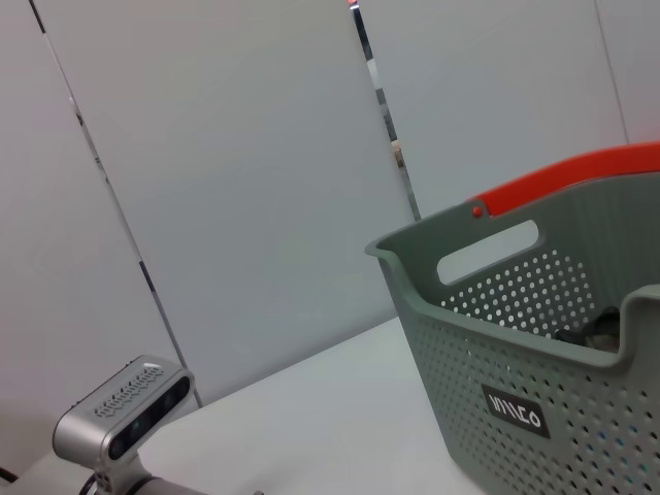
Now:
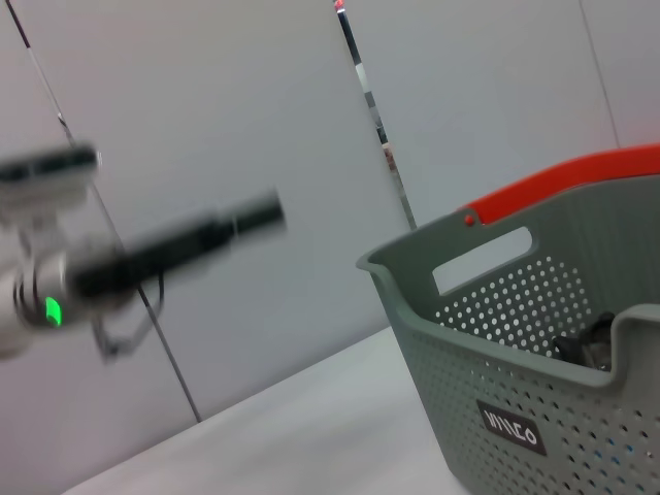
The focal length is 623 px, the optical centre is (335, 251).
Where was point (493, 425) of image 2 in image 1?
[497, 409]
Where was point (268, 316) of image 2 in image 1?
[272, 305]
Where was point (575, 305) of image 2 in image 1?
[579, 299]
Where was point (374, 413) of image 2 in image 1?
[376, 402]
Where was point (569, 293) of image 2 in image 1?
[574, 287]
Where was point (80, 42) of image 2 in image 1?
[95, 28]
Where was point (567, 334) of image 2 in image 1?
[570, 328]
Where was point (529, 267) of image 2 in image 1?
[535, 260]
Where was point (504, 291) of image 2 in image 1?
[510, 283]
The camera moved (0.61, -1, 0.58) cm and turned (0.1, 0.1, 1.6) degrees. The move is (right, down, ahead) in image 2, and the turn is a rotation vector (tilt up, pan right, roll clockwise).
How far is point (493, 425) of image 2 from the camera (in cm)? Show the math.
Match in image 1: (497, 409)
Lens distortion: small
Corrected for the turn = (497, 409) rotated by (-0.1, -0.1, -1.6) degrees = (500, 406)
Disparity in y = 406 - 425 = -19 px
Pixels from centre = 406 - 251 = 155 px
Depth = (focal length × move down - pixels from centre × move ahead) / disparity = (623 × (-1) - 155 × 0.58) / (-19) = (-623 - 89.9) / (-19) = -712.9 / (-19) = 37.5 cm
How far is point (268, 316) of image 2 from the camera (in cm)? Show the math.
Match in image 1: (272, 305)
Lens distortion: small
Corrected for the turn = (272, 305) rotated by (-0.1, -0.1, -1.6) degrees = (272, 308)
Disparity in y = 308 - 316 = -8 px, too small to triangulate
Depth ≈ 88.5 cm
